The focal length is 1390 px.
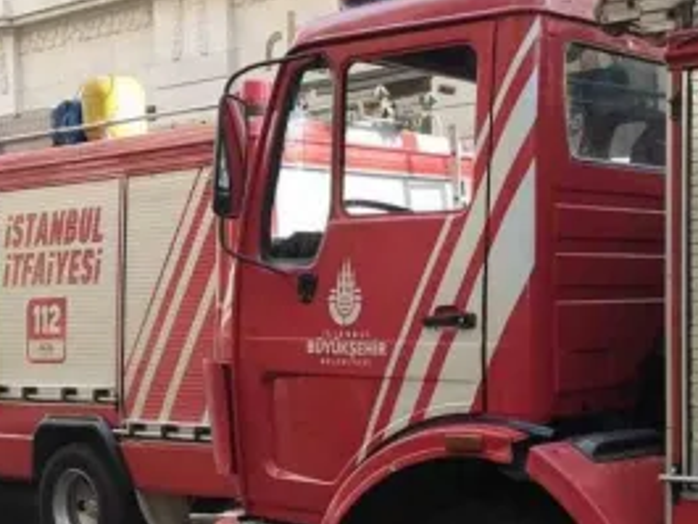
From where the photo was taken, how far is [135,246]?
28.5ft

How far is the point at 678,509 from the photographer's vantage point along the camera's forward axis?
380 cm

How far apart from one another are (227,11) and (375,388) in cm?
1254

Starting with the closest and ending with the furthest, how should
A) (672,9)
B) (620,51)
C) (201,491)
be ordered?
(672,9) → (620,51) → (201,491)

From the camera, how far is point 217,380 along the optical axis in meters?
5.37

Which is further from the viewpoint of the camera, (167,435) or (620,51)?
(167,435)

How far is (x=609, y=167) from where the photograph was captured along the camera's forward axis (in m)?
4.64

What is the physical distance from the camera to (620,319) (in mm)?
4548

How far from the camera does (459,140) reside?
4599 mm

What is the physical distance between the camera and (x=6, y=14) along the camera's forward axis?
19.8m

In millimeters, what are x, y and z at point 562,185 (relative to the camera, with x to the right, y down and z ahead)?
(683, -244, 4426)

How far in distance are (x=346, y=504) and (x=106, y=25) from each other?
14.8 metres

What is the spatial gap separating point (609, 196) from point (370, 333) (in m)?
0.94

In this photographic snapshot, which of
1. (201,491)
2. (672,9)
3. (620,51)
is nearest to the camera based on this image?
(672,9)

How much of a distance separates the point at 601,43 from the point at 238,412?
6.35 ft

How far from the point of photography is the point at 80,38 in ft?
62.4

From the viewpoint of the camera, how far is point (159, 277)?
28.0 feet

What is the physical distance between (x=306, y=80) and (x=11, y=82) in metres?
15.8

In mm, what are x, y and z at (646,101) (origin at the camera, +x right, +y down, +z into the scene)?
(1061, -572, 4926)

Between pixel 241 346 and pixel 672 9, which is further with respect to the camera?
pixel 241 346

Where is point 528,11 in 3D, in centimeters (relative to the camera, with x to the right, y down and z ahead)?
(58, -80, 447)

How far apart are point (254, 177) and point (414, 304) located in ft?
2.99

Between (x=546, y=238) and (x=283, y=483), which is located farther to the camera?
(x=283, y=483)
